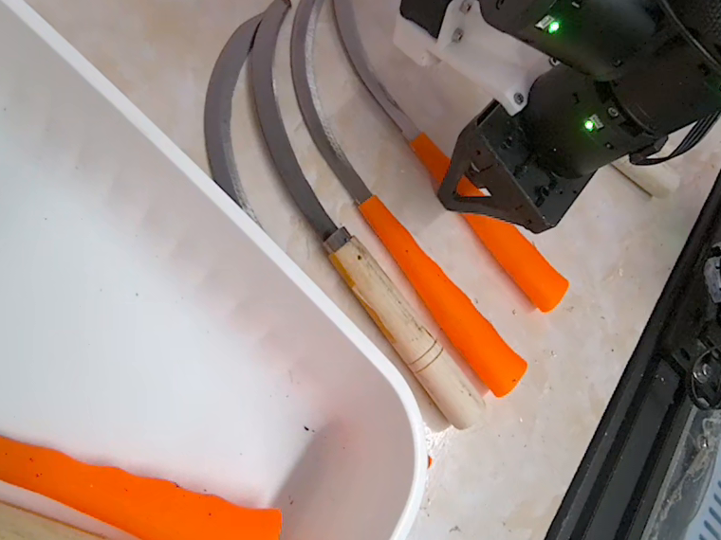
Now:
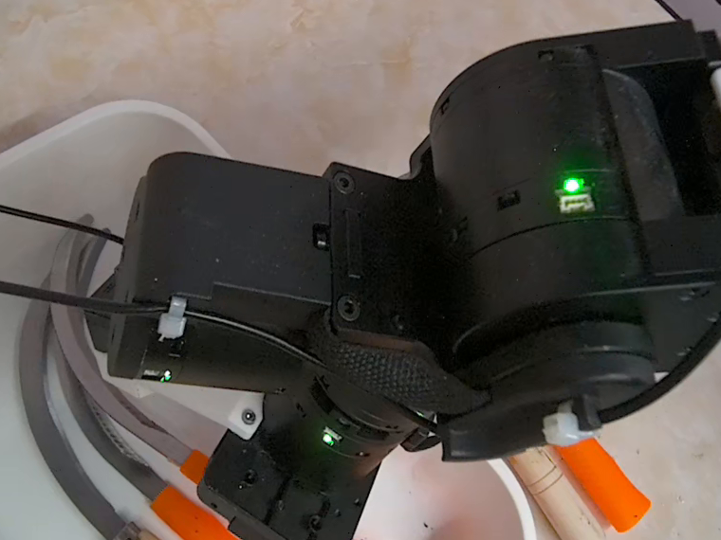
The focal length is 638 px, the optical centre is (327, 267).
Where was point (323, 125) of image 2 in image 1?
out of view
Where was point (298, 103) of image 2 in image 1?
out of view
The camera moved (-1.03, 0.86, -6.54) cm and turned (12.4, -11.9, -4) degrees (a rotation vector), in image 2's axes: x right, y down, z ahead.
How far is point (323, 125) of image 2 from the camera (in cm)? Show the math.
Match in image 1: out of view, so can't triangulate
Depth: about 50.4 cm
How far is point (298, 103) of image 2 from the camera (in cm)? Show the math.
Match in image 1: out of view, so can't triangulate
Depth: about 50.8 cm
